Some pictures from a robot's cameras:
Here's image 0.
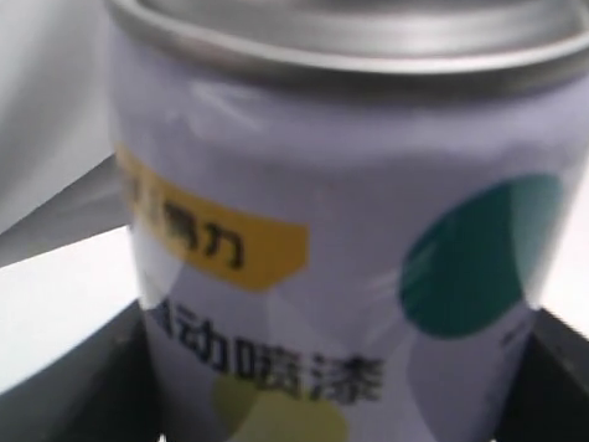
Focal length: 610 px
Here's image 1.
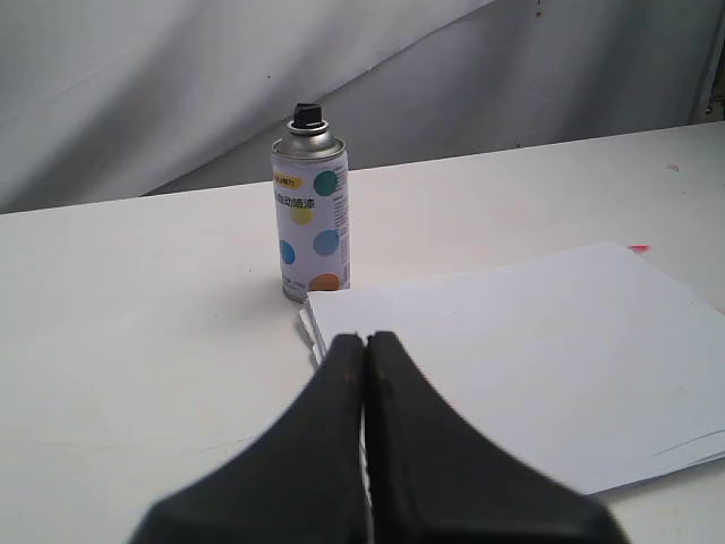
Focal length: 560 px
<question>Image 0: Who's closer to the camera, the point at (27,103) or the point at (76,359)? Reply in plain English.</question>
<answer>It looks like the point at (76,359) is nearer.</answer>
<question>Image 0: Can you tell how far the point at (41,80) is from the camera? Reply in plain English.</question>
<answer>Somewhere near 65.1 cm.</answer>
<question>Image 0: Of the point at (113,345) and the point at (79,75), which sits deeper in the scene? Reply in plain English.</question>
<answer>The point at (79,75) is more distant.</answer>
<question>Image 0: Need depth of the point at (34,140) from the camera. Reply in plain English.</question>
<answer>Its depth is about 69.5 cm.</answer>
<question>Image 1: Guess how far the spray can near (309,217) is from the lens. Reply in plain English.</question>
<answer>About 43.0 cm.</answer>
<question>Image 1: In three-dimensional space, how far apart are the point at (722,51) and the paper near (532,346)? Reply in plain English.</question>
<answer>About 108.6 cm, straight-line.</answer>
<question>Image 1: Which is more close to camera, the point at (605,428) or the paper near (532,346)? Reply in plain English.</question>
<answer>The point at (605,428) sits closer.</answer>
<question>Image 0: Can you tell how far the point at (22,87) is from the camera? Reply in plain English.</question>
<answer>Maybe 65.0 cm.</answer>
